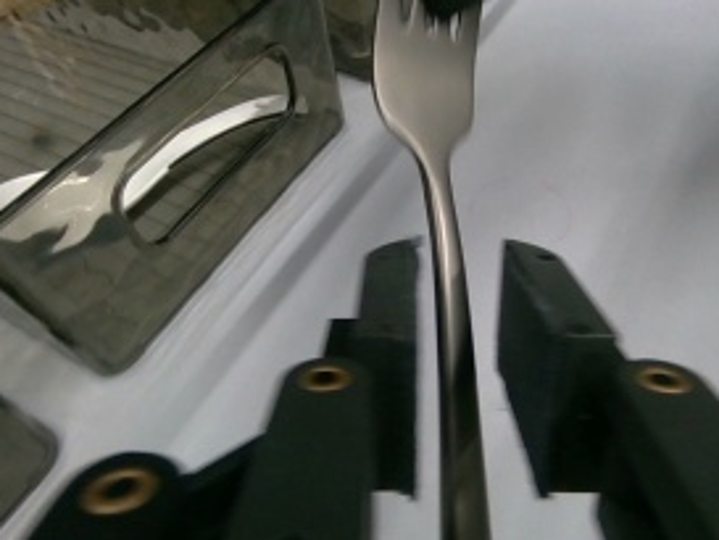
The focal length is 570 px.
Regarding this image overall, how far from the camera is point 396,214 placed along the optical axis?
0.231 m

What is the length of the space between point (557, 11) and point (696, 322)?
200mm

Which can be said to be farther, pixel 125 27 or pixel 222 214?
pixel 125 27

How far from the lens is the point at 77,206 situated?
16.0cm

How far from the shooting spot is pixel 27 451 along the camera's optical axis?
0.577 ft

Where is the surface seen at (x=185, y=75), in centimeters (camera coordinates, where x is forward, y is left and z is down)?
(17.5, 5.2, -5.9)

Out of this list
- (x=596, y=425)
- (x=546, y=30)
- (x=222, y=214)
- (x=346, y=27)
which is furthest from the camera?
(x=546, y=30)

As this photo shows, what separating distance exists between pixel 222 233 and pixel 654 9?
0.259 meters

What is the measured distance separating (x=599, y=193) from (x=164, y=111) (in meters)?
0.163

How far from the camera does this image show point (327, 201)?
24.0 centimetres

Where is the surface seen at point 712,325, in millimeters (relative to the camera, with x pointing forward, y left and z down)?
(184, -120, 19)

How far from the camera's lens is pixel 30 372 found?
0.209 m

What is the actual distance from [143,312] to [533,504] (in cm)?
13.8

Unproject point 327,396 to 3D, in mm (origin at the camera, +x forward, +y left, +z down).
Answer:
(67, 3, 15)

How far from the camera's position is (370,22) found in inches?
10.22

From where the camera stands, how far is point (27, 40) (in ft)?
1.139

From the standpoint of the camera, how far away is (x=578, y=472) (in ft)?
0.263

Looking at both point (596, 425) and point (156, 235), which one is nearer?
point (596, 425)

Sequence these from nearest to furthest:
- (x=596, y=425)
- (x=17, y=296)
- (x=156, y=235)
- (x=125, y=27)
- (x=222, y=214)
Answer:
(x=596, y=425) → (x=17, y=296) → (x=156, y=235) → (x=222, y=214) → (x=125, y=27)

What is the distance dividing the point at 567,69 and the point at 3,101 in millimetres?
292

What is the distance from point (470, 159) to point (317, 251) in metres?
0.078

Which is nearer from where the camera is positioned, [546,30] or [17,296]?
[17,296]

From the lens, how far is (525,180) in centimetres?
23.3
